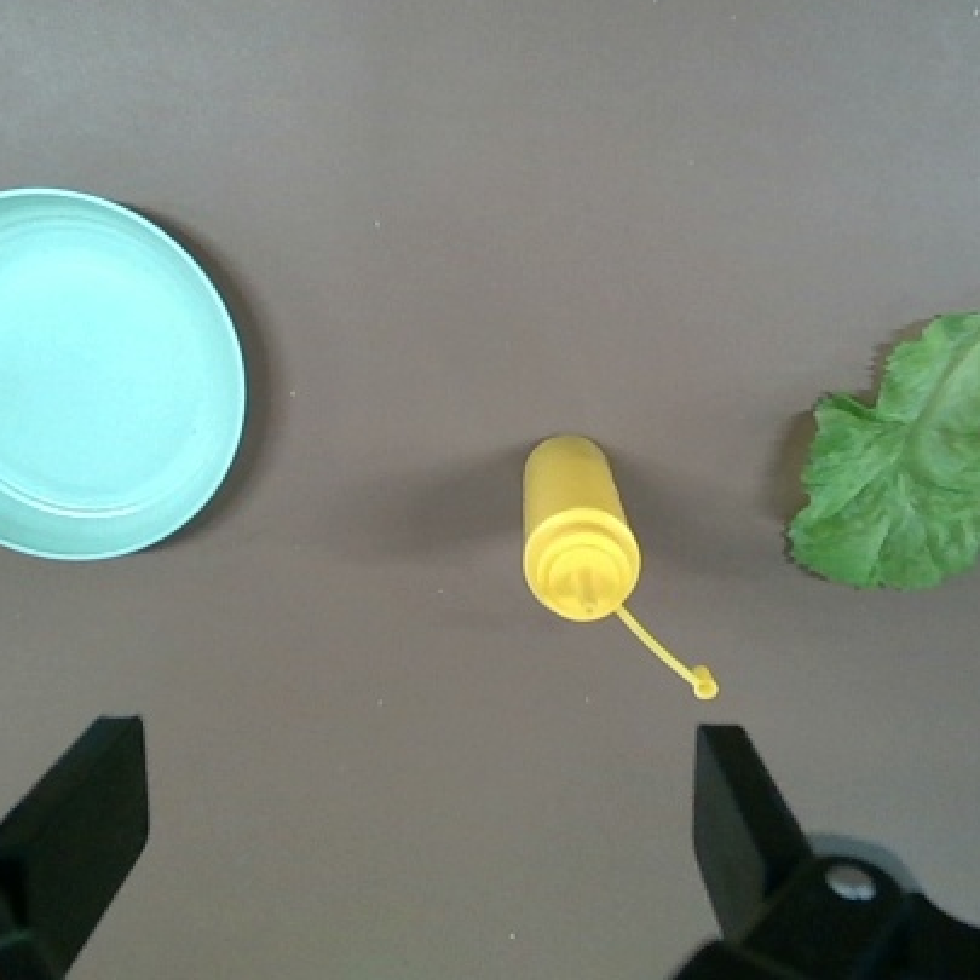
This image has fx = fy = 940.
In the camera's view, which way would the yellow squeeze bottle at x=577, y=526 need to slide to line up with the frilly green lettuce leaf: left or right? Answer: Right
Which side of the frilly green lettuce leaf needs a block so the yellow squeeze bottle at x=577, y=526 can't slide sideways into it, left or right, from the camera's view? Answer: Left
